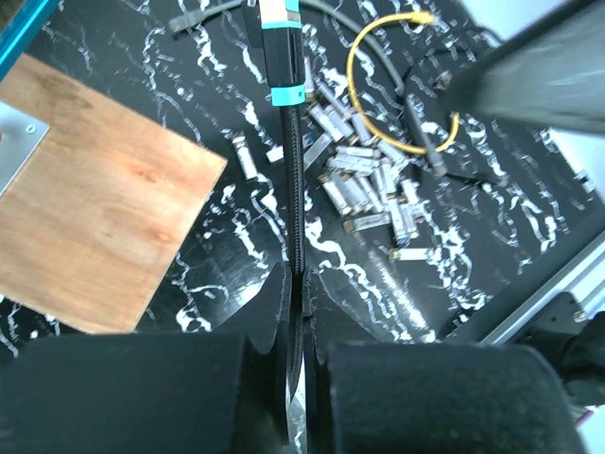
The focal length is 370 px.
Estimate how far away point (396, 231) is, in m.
0.45
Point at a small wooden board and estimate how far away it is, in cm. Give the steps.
Location: (99, 210)
Edges: (19, 301), (121, 106)
Span in the image = sqrt((121 - 19)^2 + (301 - 106)^2) = 220 px
Physical span: about 22.0 cm
Distance = focal length * physical span / span in the image = 370 * 22.0 / 220 = 37.0 cm
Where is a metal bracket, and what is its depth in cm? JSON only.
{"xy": [22, 131], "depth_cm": 36.7}
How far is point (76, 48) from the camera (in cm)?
40.9
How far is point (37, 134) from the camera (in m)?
0.37
